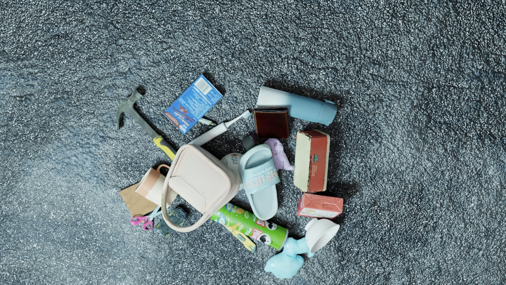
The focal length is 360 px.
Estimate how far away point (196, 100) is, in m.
1.014
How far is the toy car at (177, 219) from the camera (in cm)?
113.7
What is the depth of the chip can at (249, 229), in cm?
110.2
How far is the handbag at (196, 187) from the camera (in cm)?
100.4
